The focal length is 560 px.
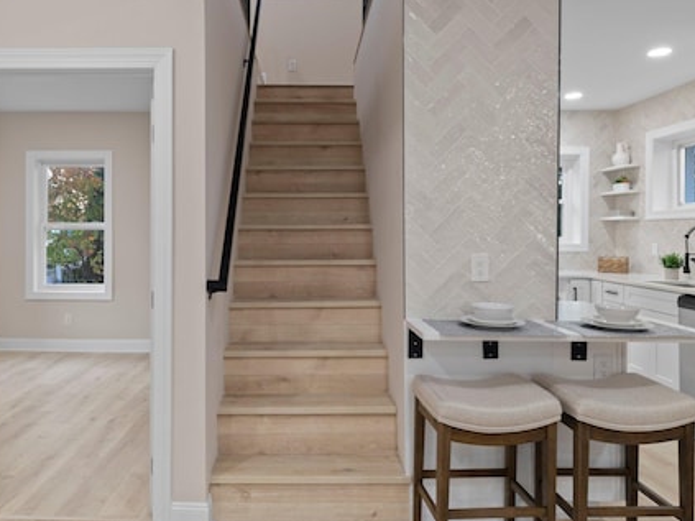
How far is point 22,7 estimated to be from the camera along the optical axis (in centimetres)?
224

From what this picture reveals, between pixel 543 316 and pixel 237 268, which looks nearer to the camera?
pixel 543 316

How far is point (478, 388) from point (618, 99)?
4.00m

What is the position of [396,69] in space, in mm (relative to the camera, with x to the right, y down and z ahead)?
(227, -882, 2542)

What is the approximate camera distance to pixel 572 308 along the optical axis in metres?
2.77

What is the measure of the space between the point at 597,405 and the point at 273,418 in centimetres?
140

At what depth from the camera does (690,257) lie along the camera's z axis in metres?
4.52

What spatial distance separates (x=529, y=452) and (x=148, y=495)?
177 cm

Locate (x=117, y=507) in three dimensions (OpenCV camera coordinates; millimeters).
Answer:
(-1059, 1130, 2565)

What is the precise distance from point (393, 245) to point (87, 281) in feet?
14.8

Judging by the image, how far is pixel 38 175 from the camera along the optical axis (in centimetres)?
575

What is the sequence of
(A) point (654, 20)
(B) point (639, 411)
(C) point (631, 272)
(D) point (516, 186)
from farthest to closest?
(C) point (631, 272)
(A) point (654, 20)
(D) point (516, 186)
(B) point (639, 411)

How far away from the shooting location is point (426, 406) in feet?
7.07

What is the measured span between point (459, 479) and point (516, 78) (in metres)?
1.73

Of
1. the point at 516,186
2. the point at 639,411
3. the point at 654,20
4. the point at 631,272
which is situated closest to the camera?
the point at 639,411

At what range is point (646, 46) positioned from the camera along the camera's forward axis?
146 inches

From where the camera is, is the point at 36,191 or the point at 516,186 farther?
the point at 36,191

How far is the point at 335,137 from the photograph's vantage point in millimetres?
4305

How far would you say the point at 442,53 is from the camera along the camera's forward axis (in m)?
2.34

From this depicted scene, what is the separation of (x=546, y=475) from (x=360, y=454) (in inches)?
35.0

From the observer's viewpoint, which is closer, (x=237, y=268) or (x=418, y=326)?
(x=418, y=326)

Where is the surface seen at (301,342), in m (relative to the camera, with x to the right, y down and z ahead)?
(-0.25, 0.45, 3.05)

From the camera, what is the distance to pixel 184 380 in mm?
2325
